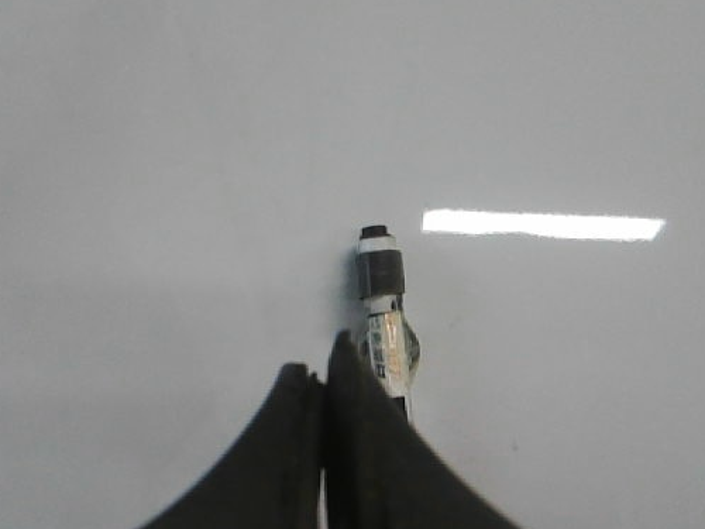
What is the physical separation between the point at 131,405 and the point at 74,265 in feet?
0.258

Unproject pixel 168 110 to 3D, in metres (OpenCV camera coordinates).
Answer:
(-0.095, -0.080, 0.355)

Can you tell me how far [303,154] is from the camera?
35.4 centimetres

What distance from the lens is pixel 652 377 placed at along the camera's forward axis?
0.348 m

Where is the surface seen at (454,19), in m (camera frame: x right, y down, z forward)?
(0.052, -0.124, 0.351)

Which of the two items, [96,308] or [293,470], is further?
[96,308]

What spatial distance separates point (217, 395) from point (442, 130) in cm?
17.8

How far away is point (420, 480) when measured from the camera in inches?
3.26

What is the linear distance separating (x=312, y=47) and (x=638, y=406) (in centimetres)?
24.3

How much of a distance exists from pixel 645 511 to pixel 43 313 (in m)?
0.319

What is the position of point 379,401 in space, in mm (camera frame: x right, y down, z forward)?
(4, 21, 105)

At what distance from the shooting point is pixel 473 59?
35.1cm

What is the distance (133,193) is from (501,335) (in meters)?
0.202

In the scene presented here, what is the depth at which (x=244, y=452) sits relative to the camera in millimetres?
91

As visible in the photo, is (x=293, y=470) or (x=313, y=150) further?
(x=313, y=150)

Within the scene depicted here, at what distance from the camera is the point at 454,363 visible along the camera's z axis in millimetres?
352

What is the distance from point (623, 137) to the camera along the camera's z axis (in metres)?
0.349

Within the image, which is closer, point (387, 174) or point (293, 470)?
point (293, 470)

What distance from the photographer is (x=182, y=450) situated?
356 millimetres

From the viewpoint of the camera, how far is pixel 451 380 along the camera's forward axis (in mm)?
352

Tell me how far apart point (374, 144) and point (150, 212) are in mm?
121
